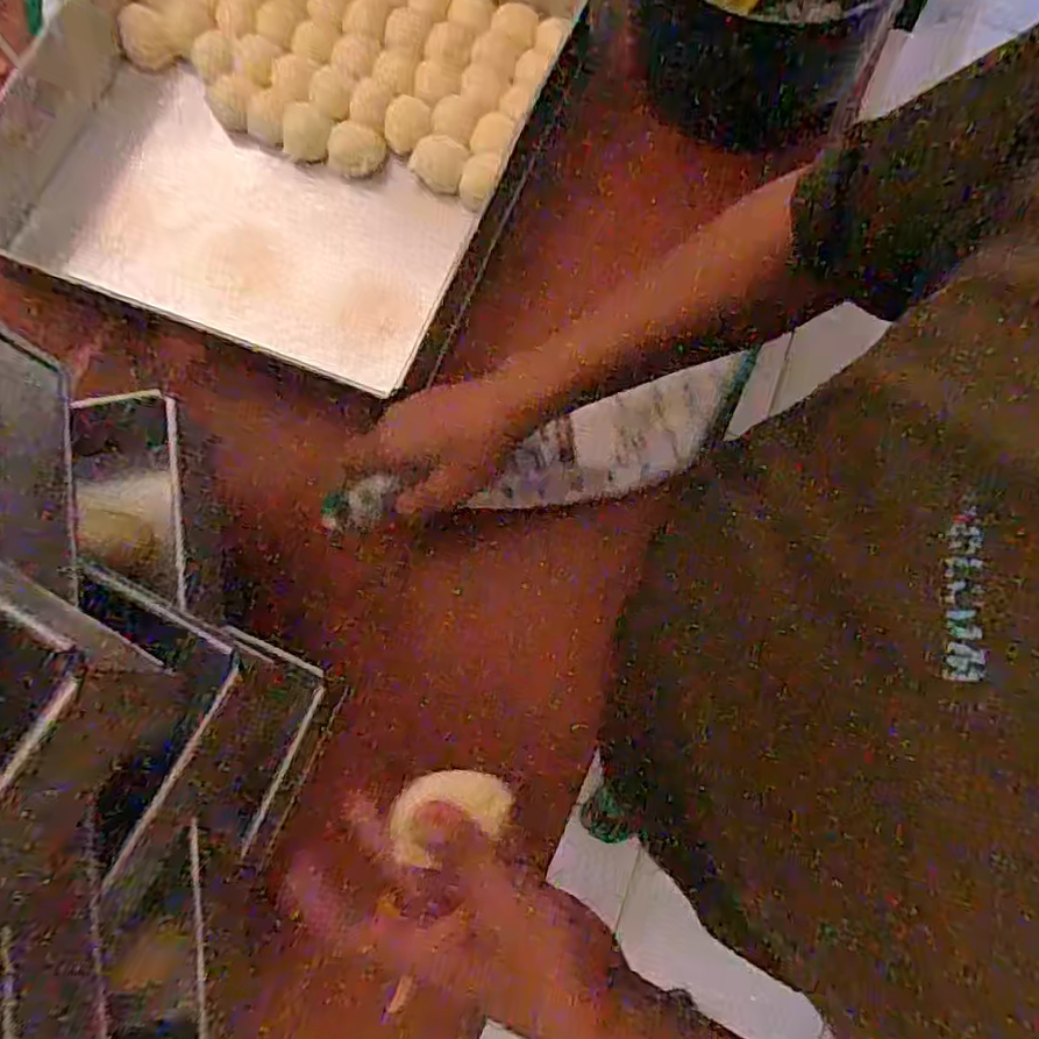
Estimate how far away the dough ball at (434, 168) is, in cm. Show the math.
Endpoints: (447, 136), (429, 190)
Real size ≈ 5.1 cm
Size in the image = √((447 − 429)² + (190 − 136)²) = 57 px
Focal length ≈ 690 px
Depth = focal length × real size ÷ size in the image = 690 × 5.1 ÷ 57 = 61.7 cm
